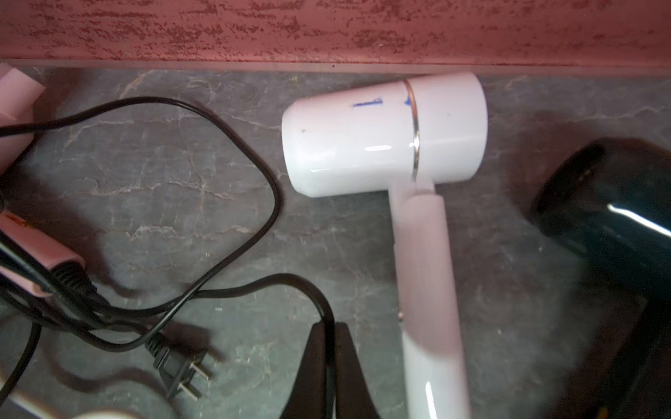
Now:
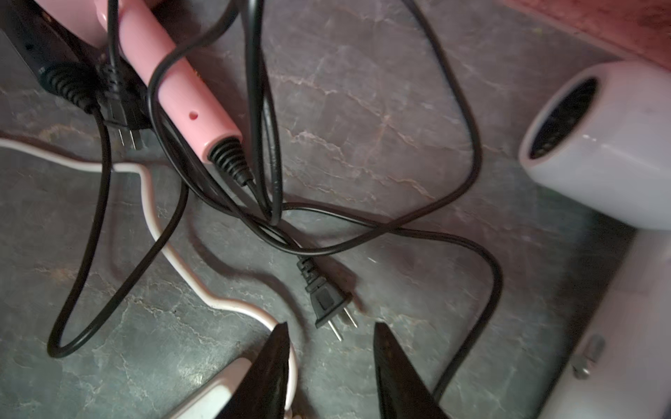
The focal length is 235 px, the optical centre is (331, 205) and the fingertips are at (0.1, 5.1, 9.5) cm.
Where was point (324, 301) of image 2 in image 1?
[171, 370]
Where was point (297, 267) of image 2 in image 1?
[147, 349]
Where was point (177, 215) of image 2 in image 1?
[24, 358]
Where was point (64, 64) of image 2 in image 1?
out of view
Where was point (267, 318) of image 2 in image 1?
[123, 414]
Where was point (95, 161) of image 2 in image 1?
out of view
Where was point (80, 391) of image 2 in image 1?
out of view
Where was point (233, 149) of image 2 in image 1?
[64, 273]
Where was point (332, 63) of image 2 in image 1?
[152, 164]
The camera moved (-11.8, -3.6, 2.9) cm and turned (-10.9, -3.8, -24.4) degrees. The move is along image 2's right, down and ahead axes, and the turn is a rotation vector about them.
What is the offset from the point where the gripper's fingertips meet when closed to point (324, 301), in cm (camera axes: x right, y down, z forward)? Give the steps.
In image 1: (171, 370)
Lens distortion: small
With the camera's turn undone = (171, 370) rotated by (10.9, 3.8, 24.4) degrees = (166, 241)
Disparity in x = 166 - 324 = -158 px
Pixels from centre = 166 - 331 = -165 px
Depth = (focal length * move right - pixels from centre * move ahead) / disparity = (235 * (-11.8) - (-165) * 2.9) / (-158) = (-2773 - (-478.5)) / (-158) = -2294.5 / (-158) = 14.5 cm
Right of the camera: about -0.4 cm
Down from the camera: about 5.5 cm
Offset = (right, down, depth) - fingertips = (-0.4, 5.5, 14.5) - (0.1, 5.1, 9.5) = (-0.5, 0.4, 5.0) cm
Would closing now pinch that exact spot? no
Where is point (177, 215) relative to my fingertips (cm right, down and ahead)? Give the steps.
In image 1: (24, 358)
Lens distortion: small
With the camera's turn undone = (24, 358) rotated by (10.9, 3.8, 24.4) degrees = (53, 178)
Disparity in x = 53 - 177 = -124 px
Pixels from centre = 53 - 331 = -278 px
Depth = (focal length * move right - pixels from centre * move ahead) / disparity = (235 * (-11.8) - (-278) * 2.9) / (-124) = (-2773 - (-806.2)) / (-124) = -1966.8 / (-124) = 15.9 cm
Right of the camera = (x - centre x) * depth / focal length = (177 - 331) * 15.9 / 235 = -10.4 cm
Down from the camera = (y - centre y) * depth / focal length = (215 - 205) * 15.9 / 235 = 0.7 cm
Offset = (right, down, depth) - fingertips = (-10.4, 0.7, 15.9) - (0.1, 5.1, 9.5) = (-10.5, -4.4, 6.4) cm
Would closing now pinch that exact spot? no
